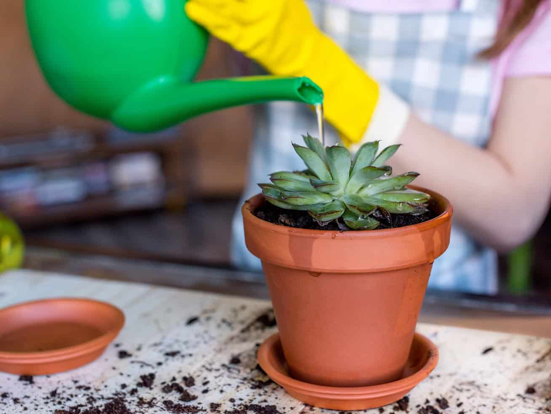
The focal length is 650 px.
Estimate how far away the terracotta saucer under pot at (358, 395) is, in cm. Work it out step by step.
Opposite edges: (257, 361), (439, 359)
True size ≈ 16.6 cm
Size in pixels = √((439 - 257)² + (361 - 359)²) = 182 px
Distance = focal length × true size / size in pixels = 650 × 16.6 / 182 = 59.3 cm
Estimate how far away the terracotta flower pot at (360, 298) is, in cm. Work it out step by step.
Opposite edges: (245, 241), (449, 241)
True size ≈ 18.3 cm
Size in pixels = 449 - 245 = 204 px
Distance = focal length × true size / size in pixels = 650 × 18.3 / 204 = 58.3 cm
